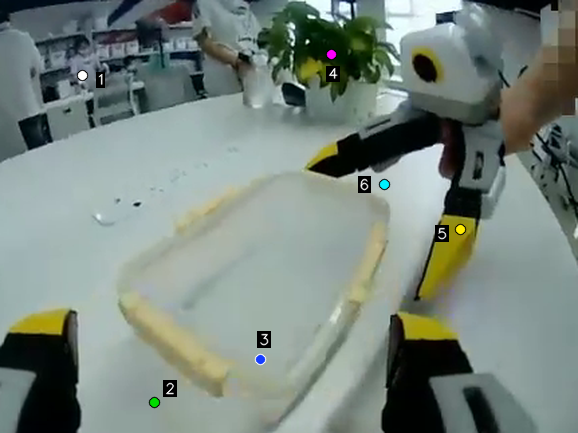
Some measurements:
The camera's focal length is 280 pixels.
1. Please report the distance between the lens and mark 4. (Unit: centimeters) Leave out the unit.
59.9
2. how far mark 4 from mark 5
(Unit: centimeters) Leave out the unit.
60.5
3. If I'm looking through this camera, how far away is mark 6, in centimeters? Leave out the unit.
40.9
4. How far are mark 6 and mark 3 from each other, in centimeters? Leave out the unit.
32.0
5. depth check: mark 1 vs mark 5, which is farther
mark 1
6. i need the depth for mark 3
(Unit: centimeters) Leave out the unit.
16.9
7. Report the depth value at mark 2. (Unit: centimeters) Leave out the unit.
13.1
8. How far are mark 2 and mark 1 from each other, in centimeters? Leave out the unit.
498.5
